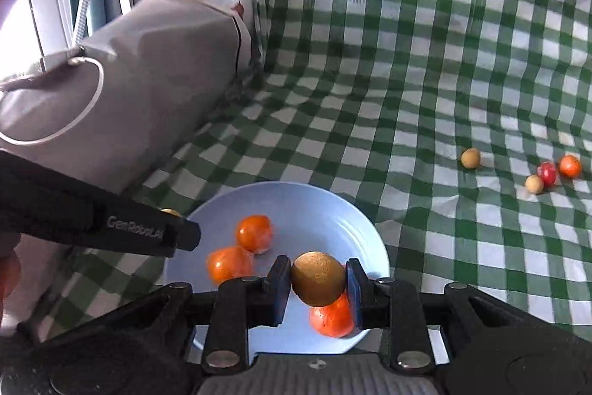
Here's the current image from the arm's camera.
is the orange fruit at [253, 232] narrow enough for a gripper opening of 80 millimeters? Yes
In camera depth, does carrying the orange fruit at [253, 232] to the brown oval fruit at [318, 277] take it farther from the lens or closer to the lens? Closer
